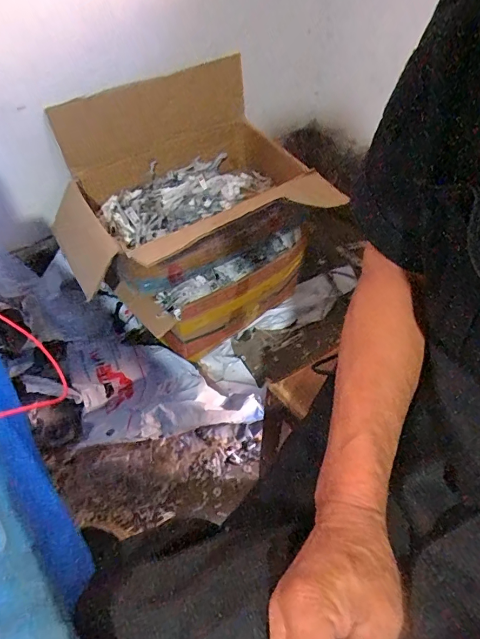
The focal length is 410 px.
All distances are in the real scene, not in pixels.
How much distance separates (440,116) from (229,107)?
2.853 feet

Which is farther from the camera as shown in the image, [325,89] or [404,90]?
[325,89]

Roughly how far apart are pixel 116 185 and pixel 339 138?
2.525 ft

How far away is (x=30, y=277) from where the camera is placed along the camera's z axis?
3.078ft

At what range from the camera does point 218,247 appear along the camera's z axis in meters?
0.90

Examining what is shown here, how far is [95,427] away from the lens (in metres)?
0.92

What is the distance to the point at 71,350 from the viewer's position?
1.00 metres

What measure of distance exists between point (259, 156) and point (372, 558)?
45.09 inches

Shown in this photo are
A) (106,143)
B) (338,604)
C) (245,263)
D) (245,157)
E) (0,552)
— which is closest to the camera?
(338,604)

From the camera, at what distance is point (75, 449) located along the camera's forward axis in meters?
0.90

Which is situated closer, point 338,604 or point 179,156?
point 338,604

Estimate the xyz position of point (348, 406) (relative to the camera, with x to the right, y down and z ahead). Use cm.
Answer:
(8.8, 7.0, 33.2)

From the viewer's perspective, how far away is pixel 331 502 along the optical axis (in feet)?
0.99

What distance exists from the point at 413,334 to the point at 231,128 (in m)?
0.93

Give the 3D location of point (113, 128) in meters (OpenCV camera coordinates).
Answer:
(-0.262, -0.397, 0.851)

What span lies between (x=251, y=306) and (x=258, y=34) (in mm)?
714

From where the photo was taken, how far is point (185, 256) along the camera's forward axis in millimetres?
837

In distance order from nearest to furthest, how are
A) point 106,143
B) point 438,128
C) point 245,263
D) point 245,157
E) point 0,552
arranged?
1. point 0,552
2. point 438,128
3. point 106,143
4. point 245,263
5. point 245,157

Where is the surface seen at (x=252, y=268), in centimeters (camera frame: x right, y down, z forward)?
(3.0, -12.2, 98.1)

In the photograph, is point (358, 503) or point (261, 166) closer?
point (358, 503)

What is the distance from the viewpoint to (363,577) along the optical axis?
0.824 ft

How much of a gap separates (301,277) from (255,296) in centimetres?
25.6

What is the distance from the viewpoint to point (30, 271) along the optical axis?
928 millimetres
